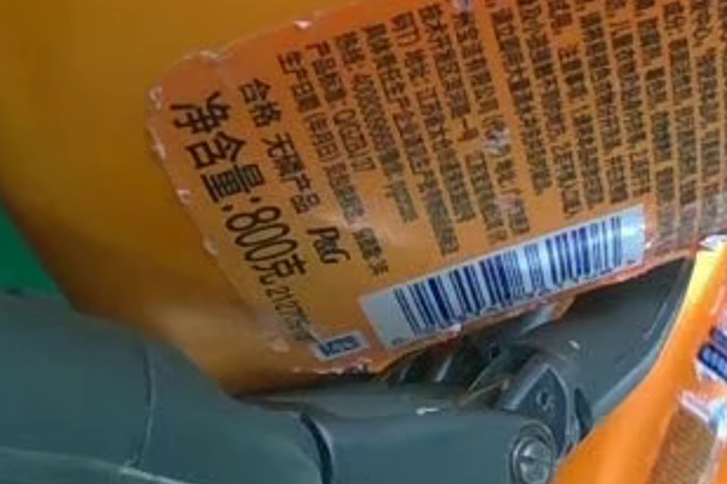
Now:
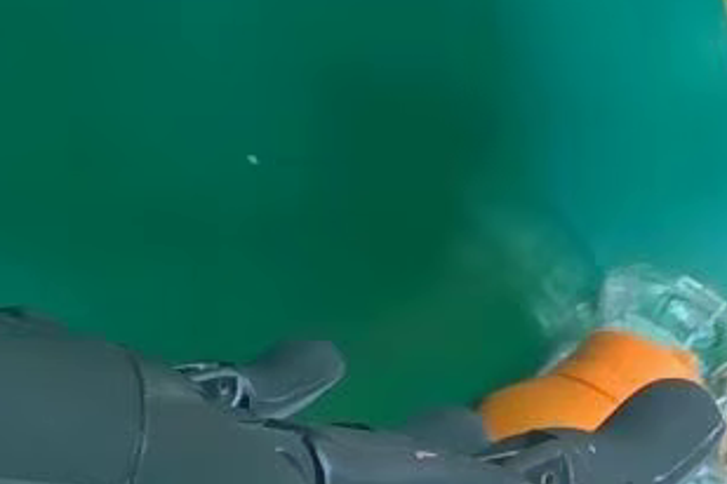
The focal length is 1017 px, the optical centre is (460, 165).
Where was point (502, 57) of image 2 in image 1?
out of view
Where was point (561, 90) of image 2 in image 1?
out of view
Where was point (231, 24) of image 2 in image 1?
out of view
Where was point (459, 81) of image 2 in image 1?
out of view
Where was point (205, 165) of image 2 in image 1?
out of view
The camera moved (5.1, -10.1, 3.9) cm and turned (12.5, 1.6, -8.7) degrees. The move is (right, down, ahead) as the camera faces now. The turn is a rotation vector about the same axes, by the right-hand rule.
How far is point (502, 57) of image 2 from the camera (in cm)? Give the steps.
Match in image 1: out of view, so can't triangulate
Estimated depth ≈ 30.7 cm
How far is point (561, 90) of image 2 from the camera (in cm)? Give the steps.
Match in image 1: out of view, so can't triangulate
Estimated depth ≈ 32.9 cm
